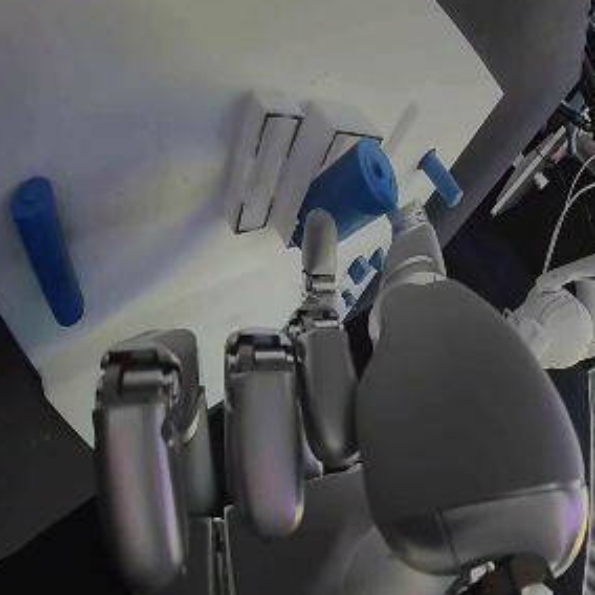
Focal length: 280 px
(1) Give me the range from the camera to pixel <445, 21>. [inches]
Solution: Maybe 4.5 in.
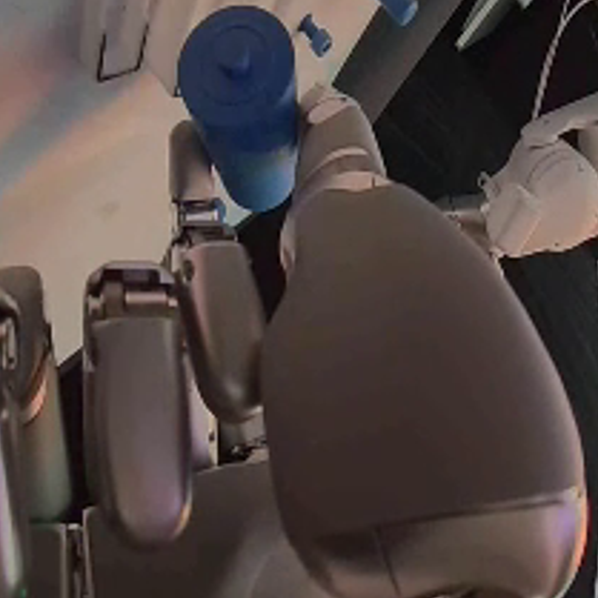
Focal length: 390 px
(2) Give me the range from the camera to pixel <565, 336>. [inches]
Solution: Maybe 77.7 in.
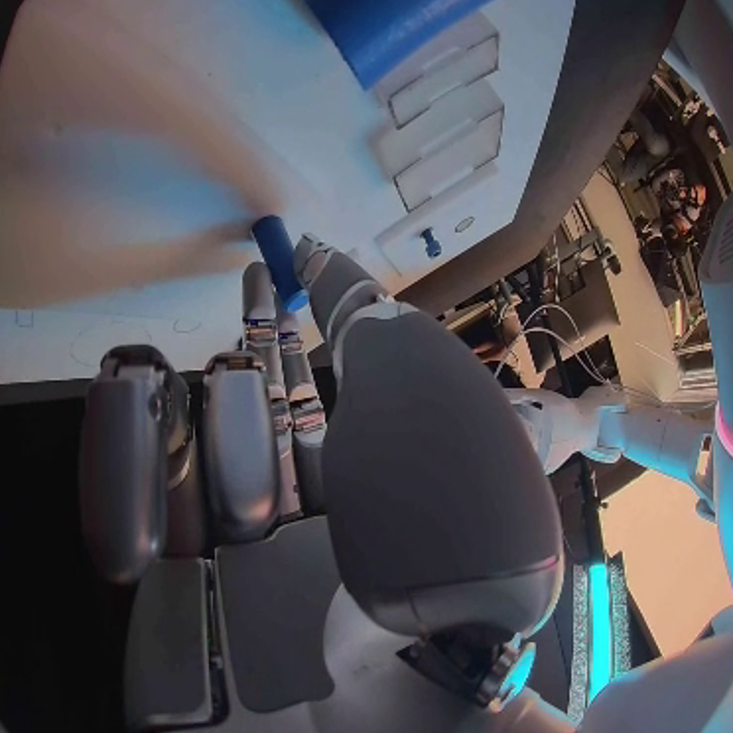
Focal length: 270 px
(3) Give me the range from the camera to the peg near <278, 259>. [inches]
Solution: Maybe 4.8 in.
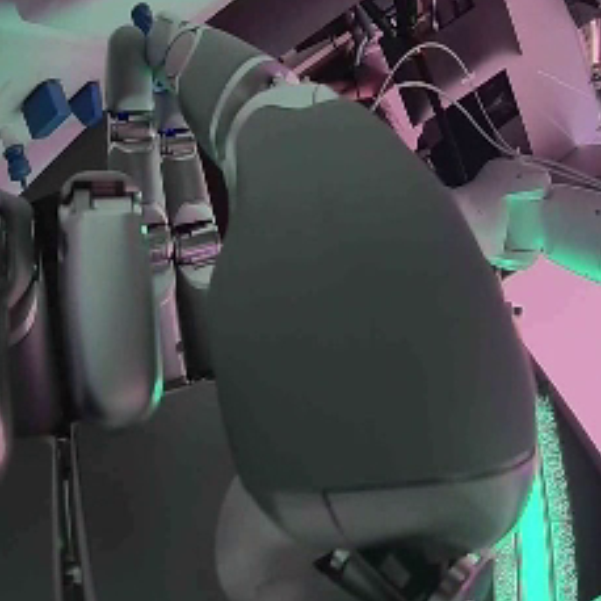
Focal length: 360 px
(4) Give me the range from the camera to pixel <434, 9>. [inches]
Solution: Maybe 46.5 in.
